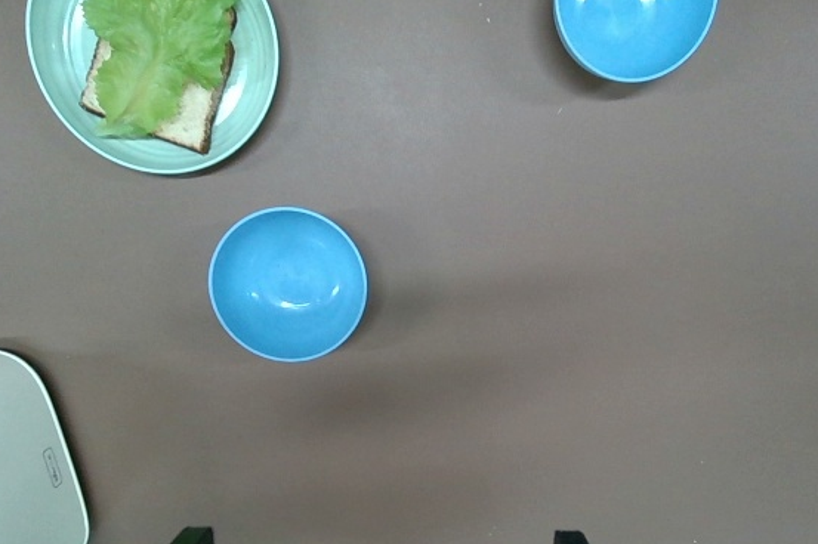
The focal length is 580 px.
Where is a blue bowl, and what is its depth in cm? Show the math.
Location: (286, 274)
Edge pixels: (209, 284), (366, 284)
Apparent span = 366 - 209 = 157 px
True span ≈ 13.2 cm
Distance from the camera = focal length × true span / apparent span = 580 × 13.2 / 157 = 48.8 cm
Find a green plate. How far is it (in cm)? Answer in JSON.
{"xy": [61, 42], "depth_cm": 46.5}
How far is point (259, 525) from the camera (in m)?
0.598
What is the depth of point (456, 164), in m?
0.525
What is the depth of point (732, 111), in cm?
53.0
